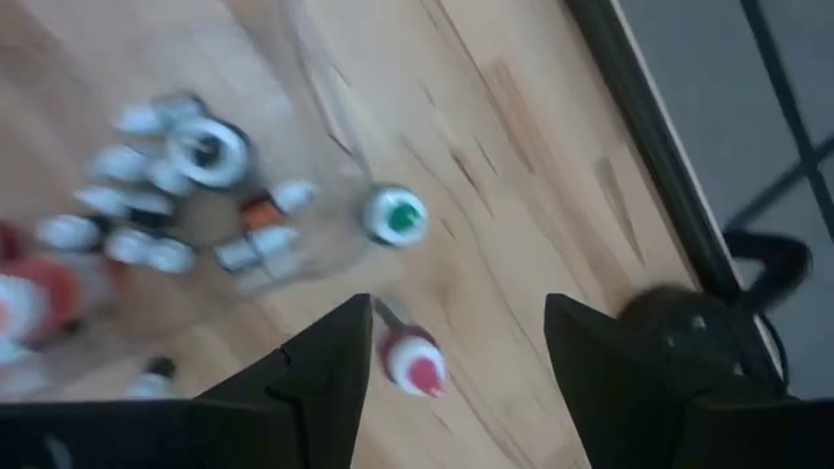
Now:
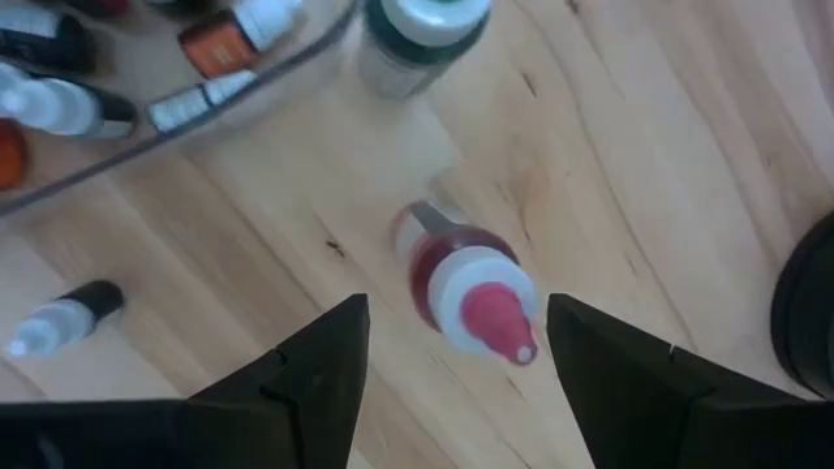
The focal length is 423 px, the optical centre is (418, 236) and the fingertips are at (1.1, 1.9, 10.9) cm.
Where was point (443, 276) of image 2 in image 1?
[397, 354]
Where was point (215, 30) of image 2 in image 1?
[259, 204]
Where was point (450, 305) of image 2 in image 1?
[400, 369]
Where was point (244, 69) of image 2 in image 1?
[277, 227]
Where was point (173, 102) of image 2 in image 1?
[231, 247]
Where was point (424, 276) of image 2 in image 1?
[386, 353]
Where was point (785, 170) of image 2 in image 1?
[603, 275]
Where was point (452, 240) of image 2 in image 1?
[401, 331]
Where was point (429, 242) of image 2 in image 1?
[388, 335]
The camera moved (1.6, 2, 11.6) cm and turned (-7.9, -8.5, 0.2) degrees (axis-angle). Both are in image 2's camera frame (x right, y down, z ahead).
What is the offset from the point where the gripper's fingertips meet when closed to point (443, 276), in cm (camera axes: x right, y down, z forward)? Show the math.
Match in image 1: (397, 354)
Lens distortion: small
Corrected for the turn = (397, 354) rotated by (7.9, 8.5, -0.2) degrees = (460, 293)
Disparity in x = 460 − 443 = 17 px
Pixels from centre = 460 − 418 = 42 px
Depth = (focal length × move right − pixels from centre × move ahead) / disparity = (423 × 1.6 − 42 × 11.6) / 17 = (676.8 − 487.2) / 17 = 189.6 / 17 = 11.2 cm
Right of the camera = (x − centre x) × depth / focal length = (443 − 418) × 11.2 / 423 = 0.7 cm
Down from the camera = (y − centre y) × depth / focal length = (276 − 236) × 11.2 / 423 = 1.1 cm
Offset = (right, down, depth) − fingertips = (0.7, 1.1, 11.2) − (1.1, 1.9, 10.9) = (-0.4, -0.8, 0.3) cm
Between the fingers? maybe
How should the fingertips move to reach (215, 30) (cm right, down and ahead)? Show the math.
Match in image 1: (259, 204)
Lens distortion: small
Corrected for the turn = (259, 204) rotated by (7.9, 8.5, -0.2) degrees = (325, 147)
Disparity in y = 147 − 30 = 117 px
Pixels from centre = 147 − 236 = -89 px
Depth = (focal length × move down − pixels from centre × move ahead) / disparity = (423 × 2 − (-89) × 11.6) / 117 = (846 − (-1032.4)) / 117 = 1878.4 / 117 = 16.1 cm
Right of the camera = (x − centre x) × depth / focal length = (215 − 418) × 16.1 / 423 = -7.7 cm
Down from the camera = (y − centre y) × depth / focal length = (30 − 236) × 16.1 / 423 = -7.8 cm
Offset = (right, down, depth) − fingertips = (-7.7, -7.8, 16.1) − (1.1, 1.9, 10.9) = (-8.8, -9.7, 5.2) cm
Between the fingers? no
